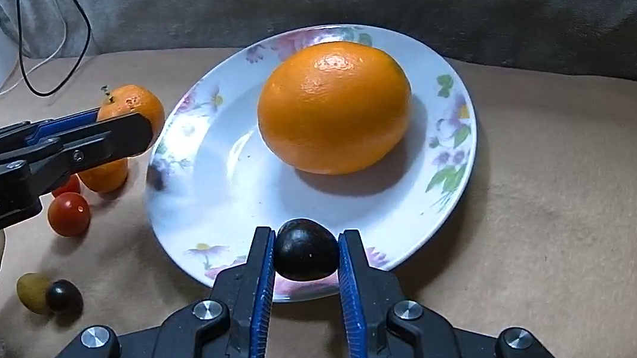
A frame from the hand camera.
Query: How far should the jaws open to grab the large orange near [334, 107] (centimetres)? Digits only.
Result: 7.4
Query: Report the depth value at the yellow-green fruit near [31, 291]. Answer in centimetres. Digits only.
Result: 17.3
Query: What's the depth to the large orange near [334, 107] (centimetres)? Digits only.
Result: 15.6
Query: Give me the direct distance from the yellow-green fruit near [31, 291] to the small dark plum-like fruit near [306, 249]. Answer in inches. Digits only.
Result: 7.6
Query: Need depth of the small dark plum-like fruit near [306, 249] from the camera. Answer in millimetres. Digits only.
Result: 114
